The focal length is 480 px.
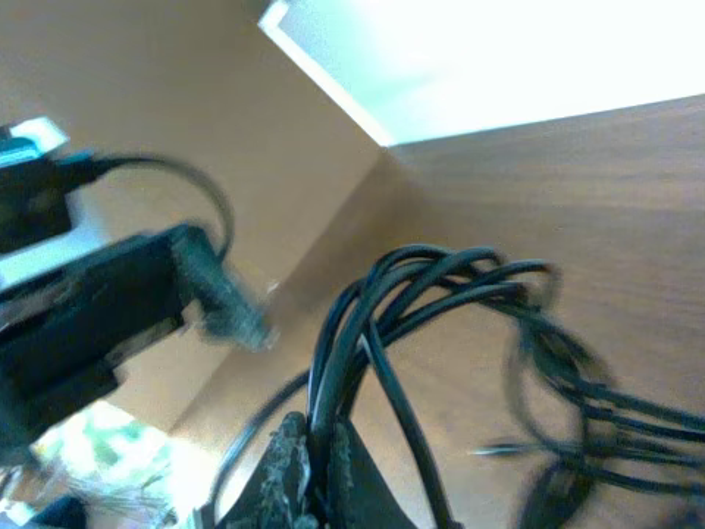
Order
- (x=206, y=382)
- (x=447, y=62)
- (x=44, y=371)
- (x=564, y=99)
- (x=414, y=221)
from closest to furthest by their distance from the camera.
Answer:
(x=44, y=371) < (x=564, y=99) < (x=447, y=62) < (x=414, y=221) < (x=206, y=382)

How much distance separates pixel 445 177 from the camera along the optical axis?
79.5 cm

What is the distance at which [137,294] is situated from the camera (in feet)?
0.81

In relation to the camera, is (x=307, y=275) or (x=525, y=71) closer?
(x=525, y=71)

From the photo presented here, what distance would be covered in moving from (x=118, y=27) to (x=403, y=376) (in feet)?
2.61

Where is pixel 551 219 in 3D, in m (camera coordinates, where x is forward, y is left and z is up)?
(0.543, -0.220, 0.050)

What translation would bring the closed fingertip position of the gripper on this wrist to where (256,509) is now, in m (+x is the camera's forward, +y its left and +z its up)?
(-0.036, 0.006, 0.004)

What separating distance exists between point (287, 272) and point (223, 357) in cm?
22.8

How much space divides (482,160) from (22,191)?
0.66 meters

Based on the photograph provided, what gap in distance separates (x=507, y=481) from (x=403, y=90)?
66.5cm

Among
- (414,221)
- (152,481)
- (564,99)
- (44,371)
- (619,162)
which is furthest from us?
(152,481)

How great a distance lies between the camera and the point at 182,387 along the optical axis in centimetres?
98.6

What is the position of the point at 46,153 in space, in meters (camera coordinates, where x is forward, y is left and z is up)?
(0.196, 0.131, 0.048)

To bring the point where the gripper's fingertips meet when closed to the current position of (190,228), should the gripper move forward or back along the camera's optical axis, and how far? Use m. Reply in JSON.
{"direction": "forward", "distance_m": 0.157}

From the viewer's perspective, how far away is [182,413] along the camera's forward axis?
993 mm

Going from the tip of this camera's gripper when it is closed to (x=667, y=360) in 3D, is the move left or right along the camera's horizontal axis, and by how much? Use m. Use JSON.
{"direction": "right", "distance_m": 0.233}

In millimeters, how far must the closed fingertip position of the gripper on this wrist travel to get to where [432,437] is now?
407

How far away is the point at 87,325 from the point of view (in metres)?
0.23

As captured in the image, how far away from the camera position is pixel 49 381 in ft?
0.74

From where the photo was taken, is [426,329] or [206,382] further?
[206,382]

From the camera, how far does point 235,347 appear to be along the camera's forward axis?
1021 mm

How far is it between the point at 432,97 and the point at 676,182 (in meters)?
0.44

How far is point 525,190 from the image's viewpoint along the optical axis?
0.61m

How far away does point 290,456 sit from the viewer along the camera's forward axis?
0.07m

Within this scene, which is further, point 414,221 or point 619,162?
point 414,221

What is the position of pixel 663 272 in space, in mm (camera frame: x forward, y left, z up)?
(403, -254, -7)

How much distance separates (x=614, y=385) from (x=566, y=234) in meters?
0.19
